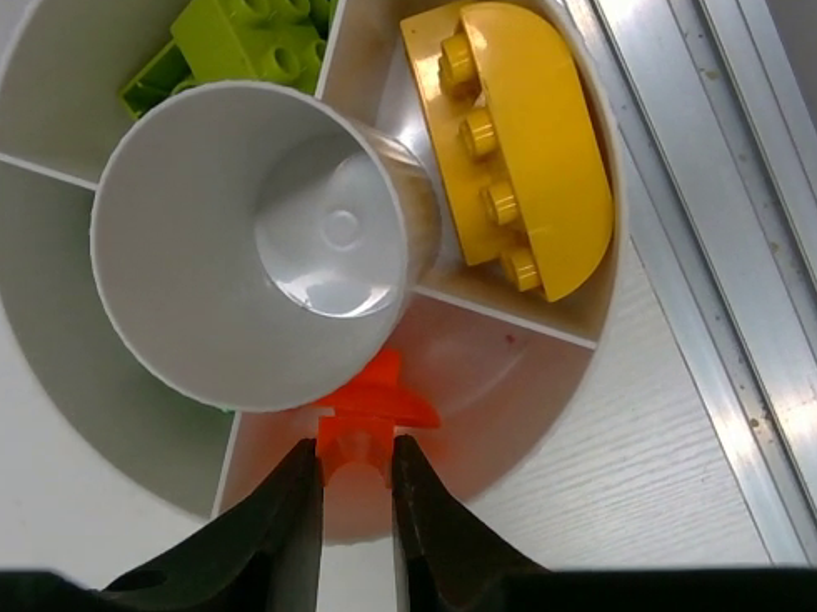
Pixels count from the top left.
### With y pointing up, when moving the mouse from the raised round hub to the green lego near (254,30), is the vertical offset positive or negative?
Positive.

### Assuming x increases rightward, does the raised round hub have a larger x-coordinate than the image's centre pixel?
No.

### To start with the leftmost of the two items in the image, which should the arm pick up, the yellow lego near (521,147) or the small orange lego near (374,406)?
The small orange lego.

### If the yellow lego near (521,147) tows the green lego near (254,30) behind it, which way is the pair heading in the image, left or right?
Right.

